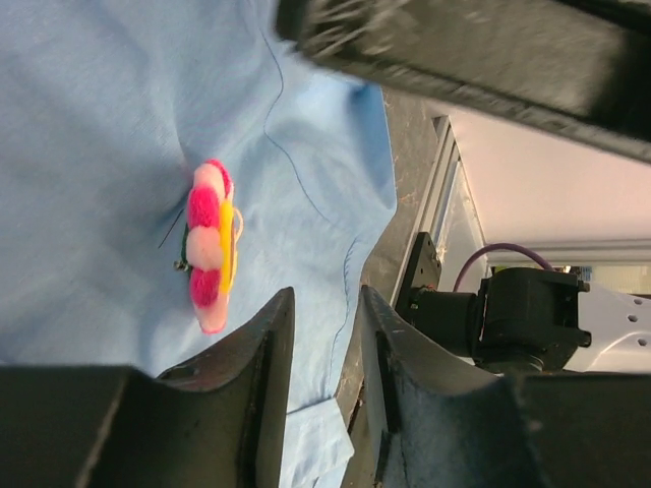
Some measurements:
Between the surface at <500, 98> and the surface at <247, 147>, the more distant from the lens is the surface at <247, 147>.
Weighing the surface at <105, 114> against the surface at <310, 269> for camera distance, the nearer is the surface at <105, 114>.
The surface at <524, 329> sits thirty-one centimetres from the camera.
The surface at <320, 432> and the surface at <524, 329> sit about eighteen centimetres from each other.
From the camera's viewpoint, the closer of the surface at <273, 450> and the surface at <320, 432> is the surface at <273, 450>.
